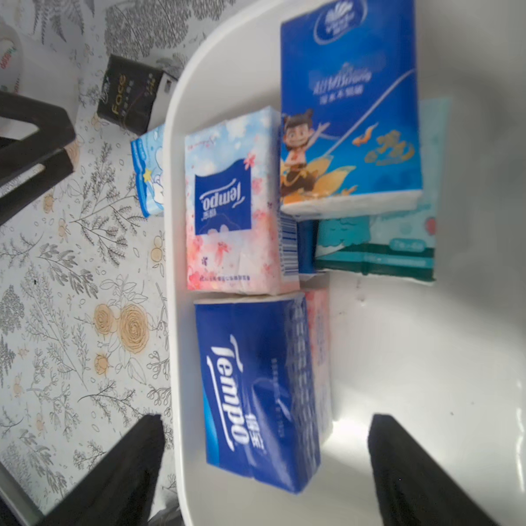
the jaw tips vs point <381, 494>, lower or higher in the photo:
Higher.
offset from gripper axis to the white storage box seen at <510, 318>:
11 centimeters to the right / 1 centimeter up.
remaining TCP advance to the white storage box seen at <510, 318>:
5 centimeters.
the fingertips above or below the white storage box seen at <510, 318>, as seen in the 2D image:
Below.
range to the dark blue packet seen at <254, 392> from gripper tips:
3 centimeters.
